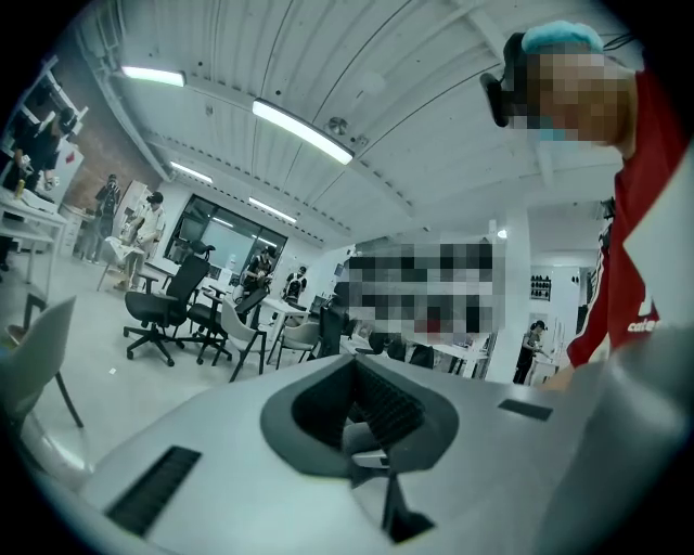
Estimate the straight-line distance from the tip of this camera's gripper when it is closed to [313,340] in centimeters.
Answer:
184.8

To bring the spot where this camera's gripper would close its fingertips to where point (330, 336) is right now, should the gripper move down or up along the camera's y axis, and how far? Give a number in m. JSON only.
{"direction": "down", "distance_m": 0.558}

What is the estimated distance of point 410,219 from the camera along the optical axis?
9.163 feet

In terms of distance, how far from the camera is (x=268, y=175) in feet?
8.922

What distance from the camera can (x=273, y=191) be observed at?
3126 millimetres

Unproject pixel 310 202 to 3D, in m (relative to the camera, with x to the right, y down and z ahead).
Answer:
(-0.865, -1.607, 3.347)

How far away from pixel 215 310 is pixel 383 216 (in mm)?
3005

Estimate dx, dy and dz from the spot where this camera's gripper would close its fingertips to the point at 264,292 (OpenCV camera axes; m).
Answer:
(-1.029, 0.144, 1.692)

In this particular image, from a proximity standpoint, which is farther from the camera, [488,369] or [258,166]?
[258,166]

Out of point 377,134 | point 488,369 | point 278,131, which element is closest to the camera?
point 488,369

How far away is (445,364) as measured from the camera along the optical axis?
250.2cm

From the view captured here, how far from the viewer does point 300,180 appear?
2.694 metres

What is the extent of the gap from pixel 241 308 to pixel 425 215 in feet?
9.985

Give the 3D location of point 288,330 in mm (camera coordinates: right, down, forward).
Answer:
(-684, 611, 1713)

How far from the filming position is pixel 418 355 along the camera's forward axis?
1.074m

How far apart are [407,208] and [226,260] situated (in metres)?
4.934

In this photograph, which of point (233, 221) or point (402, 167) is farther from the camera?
point (233, 221)

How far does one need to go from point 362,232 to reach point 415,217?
1.622m

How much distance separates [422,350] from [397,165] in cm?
209.8

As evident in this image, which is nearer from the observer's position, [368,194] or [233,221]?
[368,194]

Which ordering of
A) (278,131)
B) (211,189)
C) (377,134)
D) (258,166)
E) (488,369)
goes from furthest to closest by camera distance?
1. (211,189)
2. (258,166)
3. (278,131)
4. (377,134)
5. (488,369)

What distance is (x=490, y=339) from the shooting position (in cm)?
115.0

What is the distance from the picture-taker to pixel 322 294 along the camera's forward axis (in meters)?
5.150

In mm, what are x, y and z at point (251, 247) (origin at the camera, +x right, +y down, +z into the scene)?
(-3001, -844, 4475)

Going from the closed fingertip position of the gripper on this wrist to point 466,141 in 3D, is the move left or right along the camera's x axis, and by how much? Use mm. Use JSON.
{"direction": "right", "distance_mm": 1160}

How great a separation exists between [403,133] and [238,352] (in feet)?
10.658

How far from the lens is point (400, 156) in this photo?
65.94 inches
